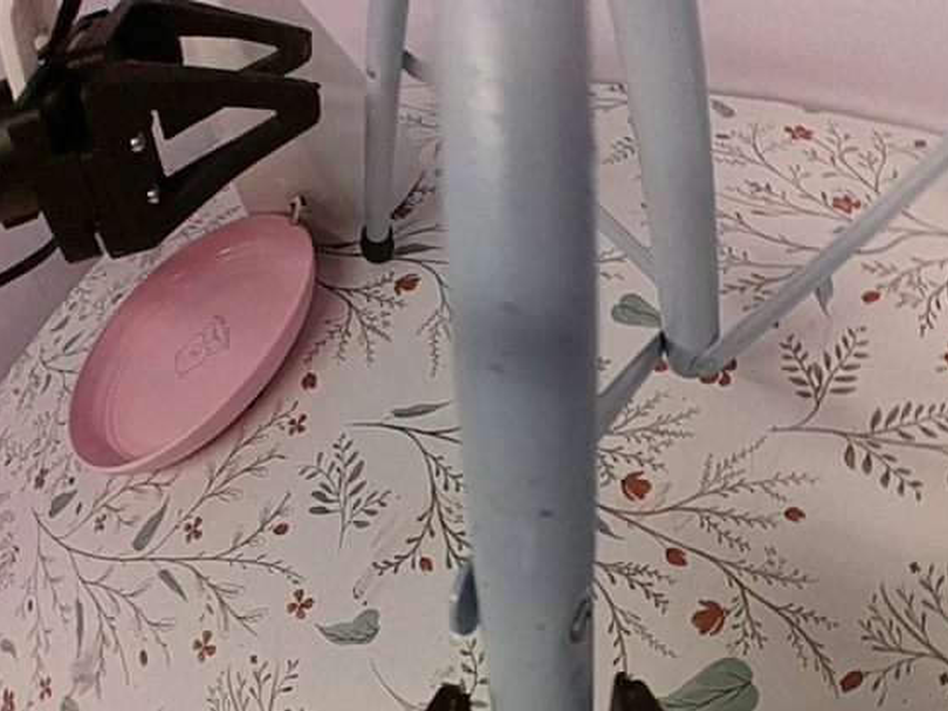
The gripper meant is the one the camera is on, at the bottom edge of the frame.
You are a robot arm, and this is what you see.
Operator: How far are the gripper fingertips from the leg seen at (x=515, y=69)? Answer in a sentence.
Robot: Right now, the leg seen at (x=515, y=69) is 9.5cm from the gripper tips.
